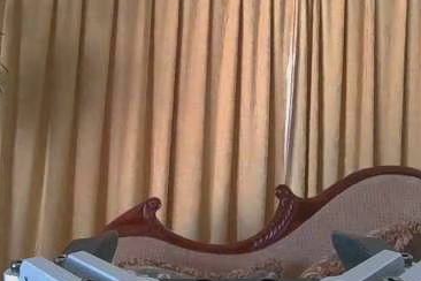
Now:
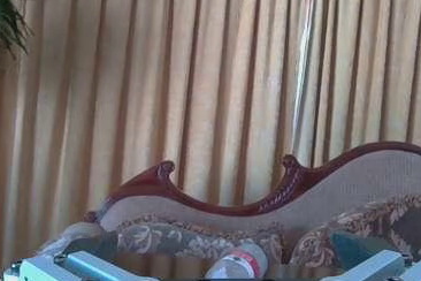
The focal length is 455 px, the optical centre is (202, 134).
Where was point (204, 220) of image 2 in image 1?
[195, 260]
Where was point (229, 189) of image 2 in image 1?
[220, 226]
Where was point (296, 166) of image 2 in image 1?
[290, 197]
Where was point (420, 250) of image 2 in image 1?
out of view
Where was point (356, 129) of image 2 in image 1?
[349, 156]
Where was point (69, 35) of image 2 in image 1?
[47, 71]
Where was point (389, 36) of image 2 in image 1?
[375, 59]
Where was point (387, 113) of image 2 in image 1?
[379, 137]
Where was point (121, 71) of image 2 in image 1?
[102, 107]
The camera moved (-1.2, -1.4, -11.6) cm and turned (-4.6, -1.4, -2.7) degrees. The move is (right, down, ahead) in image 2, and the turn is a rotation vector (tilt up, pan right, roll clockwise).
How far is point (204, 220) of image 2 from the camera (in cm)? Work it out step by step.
Same point in image 1: (195, 260)
Lens distortion: small
Without the rotation = (195, 260) rotated by (4.6, 1.4, 2.7) degrees = (201, 221)
Shift in x = 201 - 204 = -3 px, too small to triangulate
Depth by eye ≈ 198.1 cm
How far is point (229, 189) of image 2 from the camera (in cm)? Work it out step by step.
Same point in image 1: (220, 226)
Lens distortion: small
Without the rotation = (220, 226) rotated by (4.6, 1.4, 2.7) degrees = (227, 190)
Shift in x = 227 - 229 = -2 px, too small to triangulate
Depth by eye ≈ 264.1 cm
